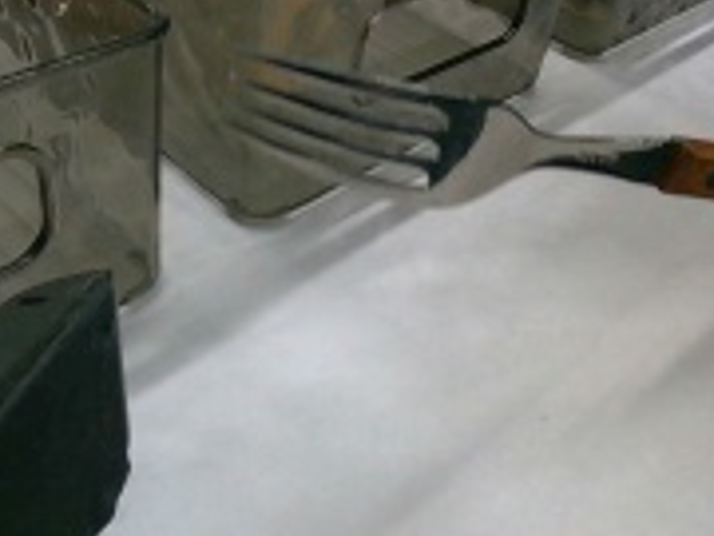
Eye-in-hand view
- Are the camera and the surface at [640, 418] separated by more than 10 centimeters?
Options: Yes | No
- Yes
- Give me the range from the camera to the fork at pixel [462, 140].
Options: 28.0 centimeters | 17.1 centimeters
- 17.1 centimeters
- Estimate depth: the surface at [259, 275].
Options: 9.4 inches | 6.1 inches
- 9.4 inches
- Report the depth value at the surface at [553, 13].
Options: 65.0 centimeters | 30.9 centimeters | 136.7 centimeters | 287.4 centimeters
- 30.9 centimeters
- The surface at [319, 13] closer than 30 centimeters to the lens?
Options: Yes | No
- Yes
